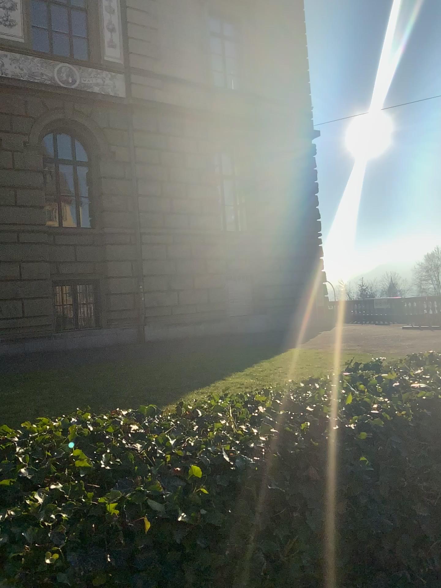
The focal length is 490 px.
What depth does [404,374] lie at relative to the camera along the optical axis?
230 cm

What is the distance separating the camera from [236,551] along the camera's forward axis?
3.95ft

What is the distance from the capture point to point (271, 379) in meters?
2.46

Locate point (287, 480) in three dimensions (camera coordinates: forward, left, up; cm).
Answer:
(148, -20, -58)

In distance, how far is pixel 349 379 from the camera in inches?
90.0

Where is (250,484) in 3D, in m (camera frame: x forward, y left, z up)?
(1.40, -0.09, -0.57)

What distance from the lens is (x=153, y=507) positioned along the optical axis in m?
1.23

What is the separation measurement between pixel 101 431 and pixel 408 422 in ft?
3.66

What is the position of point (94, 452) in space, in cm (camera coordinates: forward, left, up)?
(146, 37, -49)

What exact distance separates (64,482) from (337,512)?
788 mm

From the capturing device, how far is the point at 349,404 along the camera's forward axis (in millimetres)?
1876

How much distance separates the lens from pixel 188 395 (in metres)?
2.13

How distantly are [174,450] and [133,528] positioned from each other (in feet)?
1.12

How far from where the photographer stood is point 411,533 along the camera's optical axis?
153 cm

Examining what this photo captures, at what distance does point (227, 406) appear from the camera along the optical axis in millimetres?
1864

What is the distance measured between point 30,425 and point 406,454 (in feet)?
4.26
